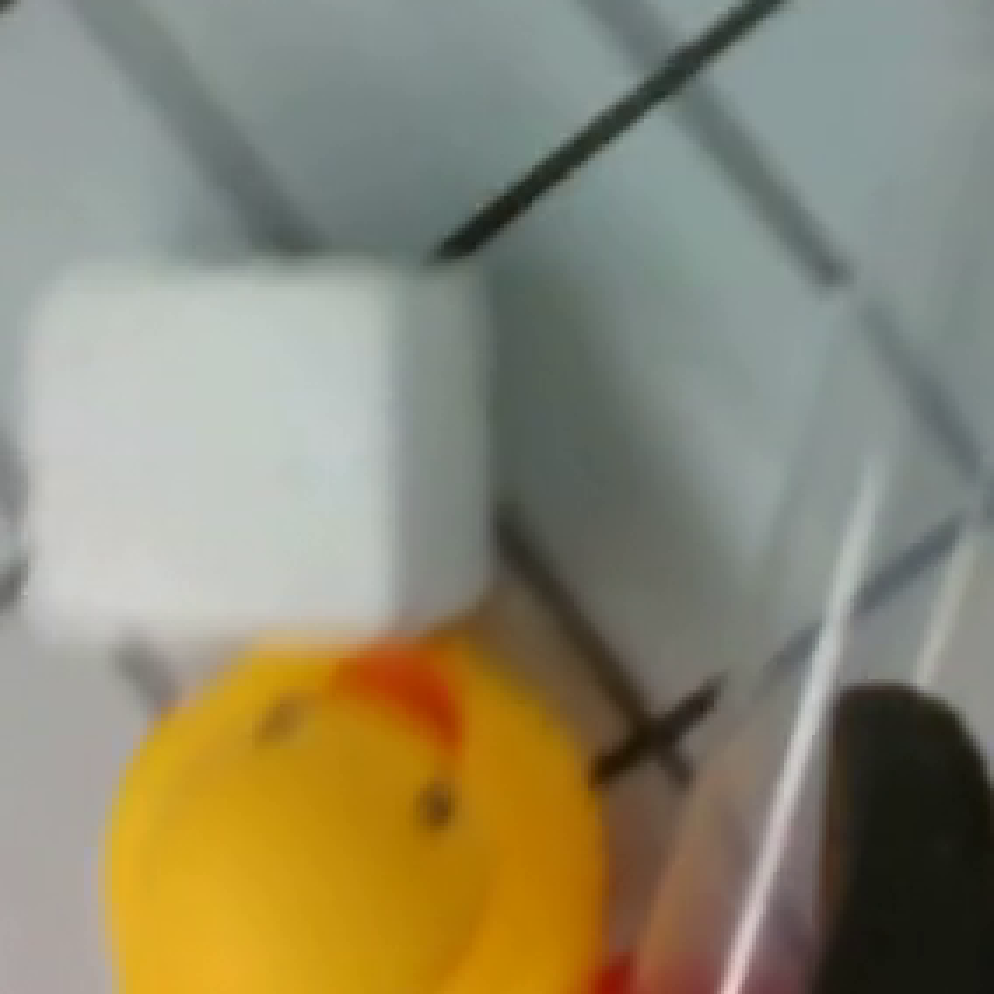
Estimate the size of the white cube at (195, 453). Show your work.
Actual size: about 4.5 cm
Opposite edges: (28, 457), (486, 448)
Apparent size = sqrt((486 - 28)^2 + (457 - 448)^2) = 458 px
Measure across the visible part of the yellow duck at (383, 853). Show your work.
Actual size: about 4.8 cm
Opposite edges: (110, 853), (600, 853)
Apparent size = 600 - 110 = 490 px
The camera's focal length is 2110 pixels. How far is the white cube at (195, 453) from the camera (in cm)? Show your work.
Distance = focal length * actual size / apparent size = 2110 * 4.5 / 458 = 20.7 cm
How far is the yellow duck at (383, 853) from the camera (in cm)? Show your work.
Distance = focal length * actual size / apparent size = 2110 * 4.8 / 490 = 20.7 cm
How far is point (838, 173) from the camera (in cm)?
21.3
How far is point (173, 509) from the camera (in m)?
0.200
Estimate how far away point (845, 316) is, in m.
0.212
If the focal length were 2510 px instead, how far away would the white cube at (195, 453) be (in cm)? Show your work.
Distance = focal length * actual size / apparent size = 2510 * 4.5 / 458 = 24.7 cm
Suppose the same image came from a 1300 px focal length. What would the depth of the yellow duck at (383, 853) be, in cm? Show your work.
Distance = focal length * actual size / apparent size = 1300 * 4.8 / 490 = 12.7 cm
